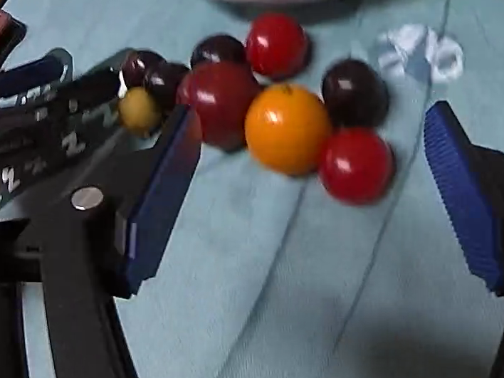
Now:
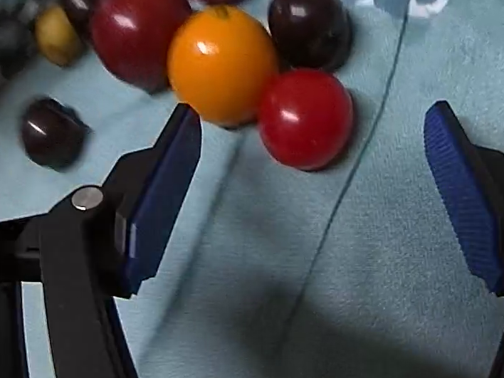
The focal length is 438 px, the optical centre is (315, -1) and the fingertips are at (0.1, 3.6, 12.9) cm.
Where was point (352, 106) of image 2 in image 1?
[390, 155]
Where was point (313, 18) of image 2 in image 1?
[357, 90]
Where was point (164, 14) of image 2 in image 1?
[239, 91]
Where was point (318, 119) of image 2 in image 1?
[363, 165]
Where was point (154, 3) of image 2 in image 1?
[229, 82]
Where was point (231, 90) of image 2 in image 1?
[296, 148]
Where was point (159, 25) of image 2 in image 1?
[235, 100]
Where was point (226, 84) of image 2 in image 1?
[292, 144]
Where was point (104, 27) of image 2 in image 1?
[187, 103]
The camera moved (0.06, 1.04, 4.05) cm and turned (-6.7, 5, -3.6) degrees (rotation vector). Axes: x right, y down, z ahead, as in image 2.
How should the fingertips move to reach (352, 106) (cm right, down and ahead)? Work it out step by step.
Match in image 1: (390, 155)
Lens distortion: too large to triangulate
Estimated depth ≈ 12.7 cm
Right of the camera = (x - centre x) × depth / focal length = (352 - 315) × 12.7 / 438 = 1.1 cm
Down from the camera = (y - centre y) × depth / focal length = (106 - (-1)) × 12.7 / 438 = 3.1 cm
From the fingertips = (right, down, depth) - fingertips = (1.1, 3.1, 12.7) - (0.1, 3.6, 12.9) = (1.0, -0.5, -0.2) cm
Between the fingers? yes
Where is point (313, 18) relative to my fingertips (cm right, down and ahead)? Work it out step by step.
Match in image 1: (357, 90)
Lens distortion: small
Without the rotation = (357, 90) rotated by (6.7, -5, 3.6) degrees = (314, 39)
Parallax in y = 39 - 18 = 21 px
Pixels from centre = 39 - (-1) = 40 px
Depth = (focal length × move down - pixels from centre × move ahead) / parallax = (438 × 1.04 - 40 × 4.05) / 21 = (455.52 - 162) / 21 = 293.52 / 21 = 14.0 cm
Right of the camera = (x - centre x) × depth / focal length = (313 - 315) × 14.0 / 438 = -0.1 cm
Down from the camera = (y - centre y) × depth / focal length = (18 - (-1)) × 14.0 / 438 = 0.6 cm
From the fingertips = (right, down, depth) - fingertips = (-0.1, 0.6, 14.0) - (0.1, 3.6, 12.9) = (-0.2, -3.0, 1.1) cm
Between the fingers? no
